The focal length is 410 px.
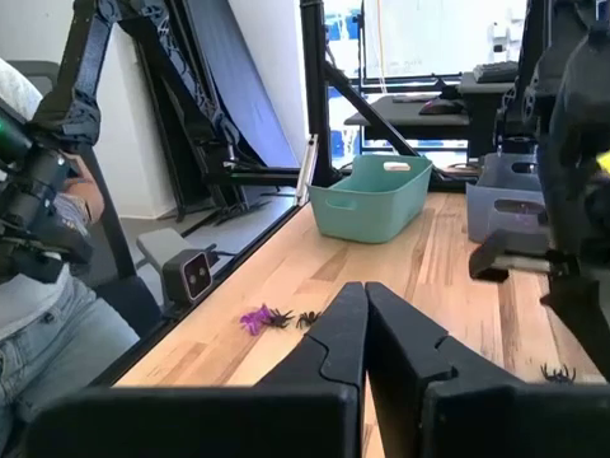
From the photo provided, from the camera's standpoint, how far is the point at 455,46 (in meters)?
2.809

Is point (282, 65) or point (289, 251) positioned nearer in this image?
point (289, 251)

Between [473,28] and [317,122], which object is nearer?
[317,122]

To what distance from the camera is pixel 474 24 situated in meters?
2.723

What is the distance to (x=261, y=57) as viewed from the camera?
3.523m

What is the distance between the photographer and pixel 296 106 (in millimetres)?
3542

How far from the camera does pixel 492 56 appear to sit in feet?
9.083

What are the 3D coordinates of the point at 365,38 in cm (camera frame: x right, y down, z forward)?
(44.3, -138.3, 298.4)

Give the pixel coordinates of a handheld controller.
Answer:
[8,180]

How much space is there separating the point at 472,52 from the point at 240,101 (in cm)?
171.8

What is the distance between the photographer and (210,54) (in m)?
3.005

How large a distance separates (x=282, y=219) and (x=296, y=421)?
2.126 ft

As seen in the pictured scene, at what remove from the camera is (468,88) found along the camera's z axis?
107.4 centimetres

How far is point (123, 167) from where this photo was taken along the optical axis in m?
2.996

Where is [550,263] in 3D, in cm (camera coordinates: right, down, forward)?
(17.4, 2.5, 28.1)

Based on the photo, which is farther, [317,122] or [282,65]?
[282,65]

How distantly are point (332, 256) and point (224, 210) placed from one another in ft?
8.108

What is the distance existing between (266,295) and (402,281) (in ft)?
0.513
